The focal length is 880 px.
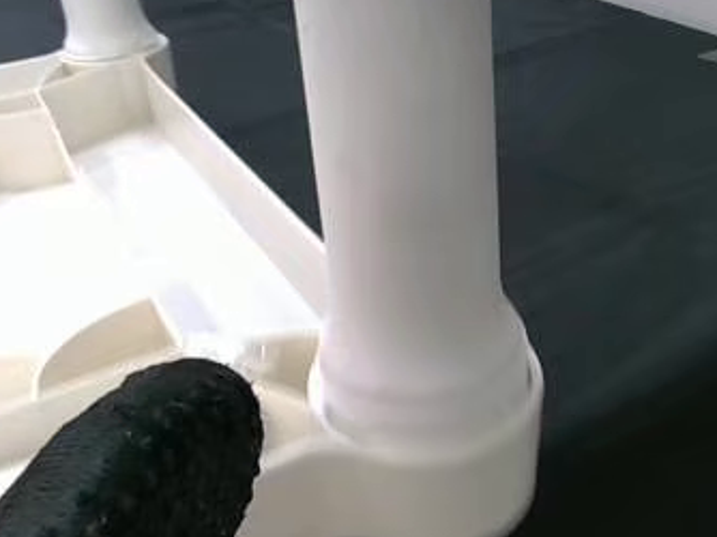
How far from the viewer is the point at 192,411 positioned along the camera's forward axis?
0.282 ft

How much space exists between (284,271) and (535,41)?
27.4cm

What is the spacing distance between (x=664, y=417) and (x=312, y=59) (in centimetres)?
14.7

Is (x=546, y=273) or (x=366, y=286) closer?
(x=366, y=286)

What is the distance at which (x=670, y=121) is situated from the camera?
15.70 inches

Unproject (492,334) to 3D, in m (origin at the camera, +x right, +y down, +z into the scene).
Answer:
(0.032, 0.016, 0.208)

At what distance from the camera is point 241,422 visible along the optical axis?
0.097m

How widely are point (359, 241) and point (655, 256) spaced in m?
0.147

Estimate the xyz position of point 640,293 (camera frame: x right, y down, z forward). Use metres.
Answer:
(0.092, 0.008, 0.278)

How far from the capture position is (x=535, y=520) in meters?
0.233

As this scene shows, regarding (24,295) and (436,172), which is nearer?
(436,172)

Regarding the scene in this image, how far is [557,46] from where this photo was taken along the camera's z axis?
0.507 m

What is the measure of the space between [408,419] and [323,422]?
0.078ft

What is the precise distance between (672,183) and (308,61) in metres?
0.213

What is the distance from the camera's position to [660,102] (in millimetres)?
421

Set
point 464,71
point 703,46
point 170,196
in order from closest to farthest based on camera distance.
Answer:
point 464,71 → point 170,196 → point 703,46

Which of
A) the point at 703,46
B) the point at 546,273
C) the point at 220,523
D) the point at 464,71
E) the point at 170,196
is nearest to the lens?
the point at 220,523

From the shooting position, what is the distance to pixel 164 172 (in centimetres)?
40.4

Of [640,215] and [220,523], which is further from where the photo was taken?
[640,215]

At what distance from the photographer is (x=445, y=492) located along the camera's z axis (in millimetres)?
211

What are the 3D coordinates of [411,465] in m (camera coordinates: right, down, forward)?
(0.013, 0.047, 0.208)

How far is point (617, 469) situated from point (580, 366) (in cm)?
3.1

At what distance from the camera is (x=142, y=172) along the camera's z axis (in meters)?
0.405
